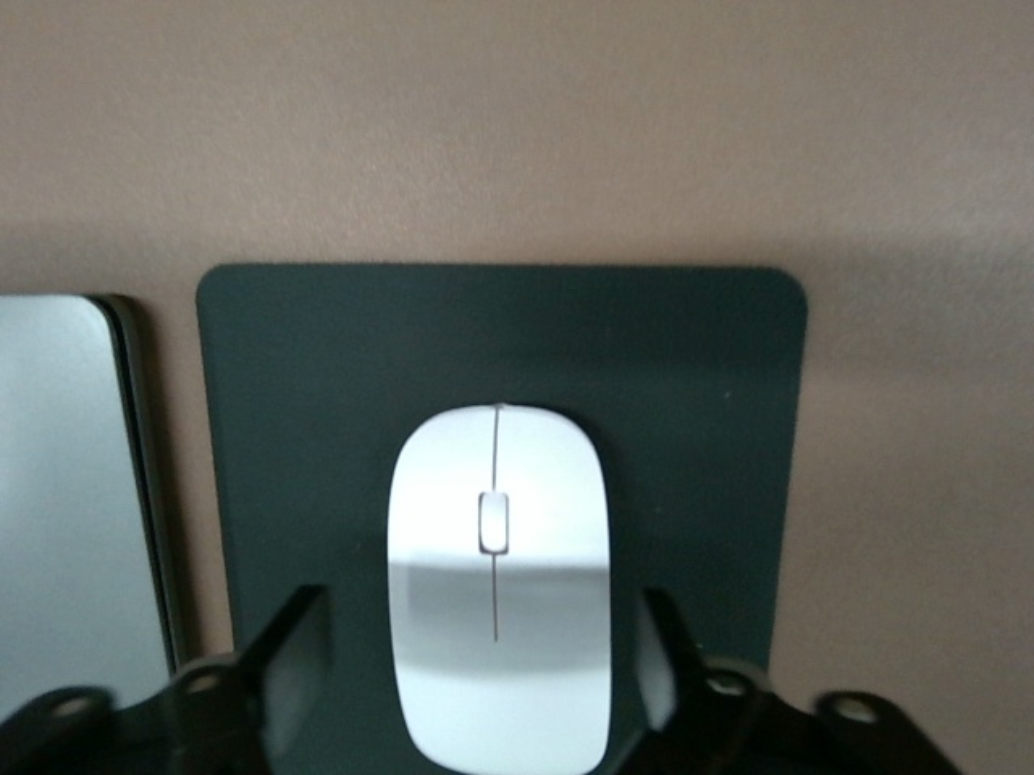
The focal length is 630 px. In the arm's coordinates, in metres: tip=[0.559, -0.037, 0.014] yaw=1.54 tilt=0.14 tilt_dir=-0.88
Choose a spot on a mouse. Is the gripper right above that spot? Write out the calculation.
Mouse: pixel (496, 582)
Where the gripper would land: (482, 631)
Offset right in the image ~ 0.005 m
Offset up in the image ~ 0.016 m
Image right, in the arm's axes = (cos(yaw), sin(yaw)) = (cos(1.54), sin(1.54)) = (0.031, 1.000)
Image up, in the arm's axes = (-sin(yaw), cos(yaw)) = (-1.000, 0.031)
Move = offset right * image right + offset up * image up = 0.005 * (0.031, 1.000) + 0.016 * (-1.000, 0.031) = (-0.016, 0.005) m
New position = tip + move = (0.559, -0.037) + (-0.016, 0.005) = (0.543, -0.032) m
Length of the move = sqrt((-0.016)**2 + 0.005**2) = 0.017 m
Lined up (within 0.02 m)? 0.017 < 0.02, so yes
